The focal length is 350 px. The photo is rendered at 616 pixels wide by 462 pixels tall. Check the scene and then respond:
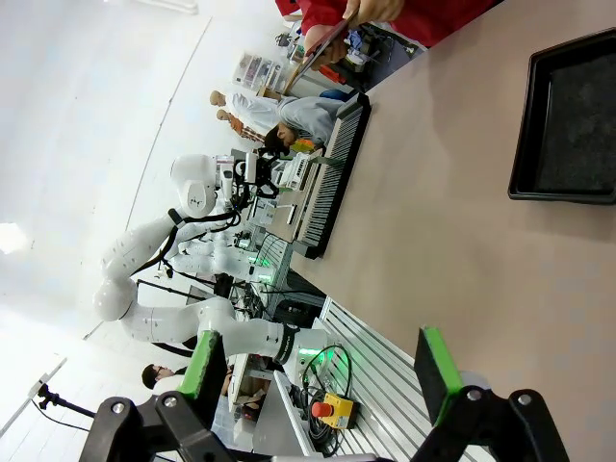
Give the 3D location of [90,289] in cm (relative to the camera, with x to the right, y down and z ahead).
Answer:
(-333.8, 76.3, 451.6)

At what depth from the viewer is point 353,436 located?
2.436 feet

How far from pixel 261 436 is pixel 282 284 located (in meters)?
1.074

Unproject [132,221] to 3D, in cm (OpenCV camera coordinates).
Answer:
(-255.4, -25.3, 454.2)

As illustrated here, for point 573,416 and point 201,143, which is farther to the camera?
point 201,143

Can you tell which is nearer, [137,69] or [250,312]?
[250,312]

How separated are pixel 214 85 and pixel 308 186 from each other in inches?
133.89

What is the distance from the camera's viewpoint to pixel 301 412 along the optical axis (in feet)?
3.356

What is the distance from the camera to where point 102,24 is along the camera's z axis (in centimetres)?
391.8

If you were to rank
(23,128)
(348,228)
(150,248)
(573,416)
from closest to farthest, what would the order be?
(573,416) → (348,228) → (150,248) → (23,128)

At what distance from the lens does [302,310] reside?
2560 mm

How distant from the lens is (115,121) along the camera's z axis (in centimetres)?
427.5

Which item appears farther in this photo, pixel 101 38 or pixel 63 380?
pixel 101 38

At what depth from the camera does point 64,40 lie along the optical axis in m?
3.789

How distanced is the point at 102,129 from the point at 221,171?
455.4 cm

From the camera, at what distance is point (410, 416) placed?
595mm

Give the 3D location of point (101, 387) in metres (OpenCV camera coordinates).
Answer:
(-2.266, 1.616, 3.046)

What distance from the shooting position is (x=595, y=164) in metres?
0.232

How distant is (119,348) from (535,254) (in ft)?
16.095

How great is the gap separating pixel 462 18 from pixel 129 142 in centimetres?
487.0

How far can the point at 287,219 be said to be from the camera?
2.231 meters

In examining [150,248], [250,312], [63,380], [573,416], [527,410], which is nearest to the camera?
[527,410]

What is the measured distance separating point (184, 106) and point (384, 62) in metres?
2.814
